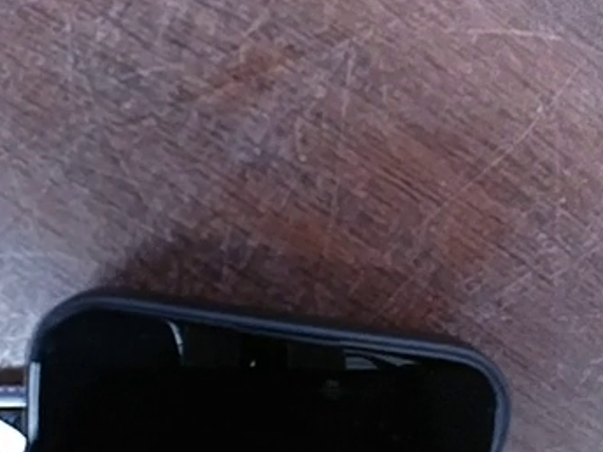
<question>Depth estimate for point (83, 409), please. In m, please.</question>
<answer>About 0.080 m.</answer>
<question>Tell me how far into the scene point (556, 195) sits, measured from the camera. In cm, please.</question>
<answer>It's 9.2 cm away.</answer>
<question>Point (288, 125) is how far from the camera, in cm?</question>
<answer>That's 8.8 cm.</answer>
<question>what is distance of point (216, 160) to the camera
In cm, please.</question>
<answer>8.8 cm, roughly.</answer>
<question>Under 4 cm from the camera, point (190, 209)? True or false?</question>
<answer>False</answer>
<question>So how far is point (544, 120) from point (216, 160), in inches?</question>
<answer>That's roughly 2.1 in.</answer>
